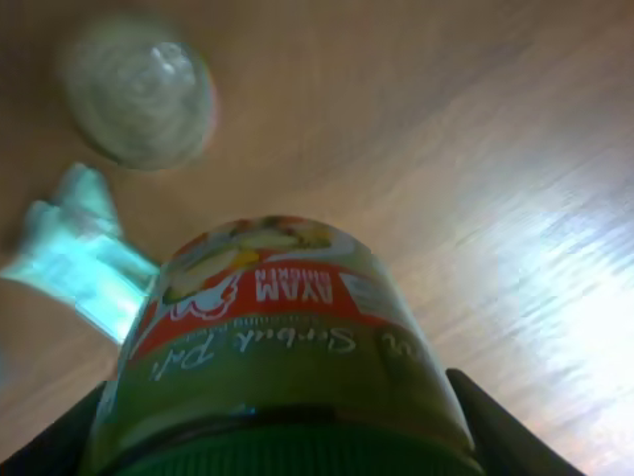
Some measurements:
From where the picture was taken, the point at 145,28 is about 20.8cm away.
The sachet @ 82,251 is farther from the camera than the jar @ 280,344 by 17.9cm.
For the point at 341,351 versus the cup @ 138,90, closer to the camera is the point at 341,351.
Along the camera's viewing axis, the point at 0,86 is 24.3cm out.
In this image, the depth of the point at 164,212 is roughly 26.8cm.
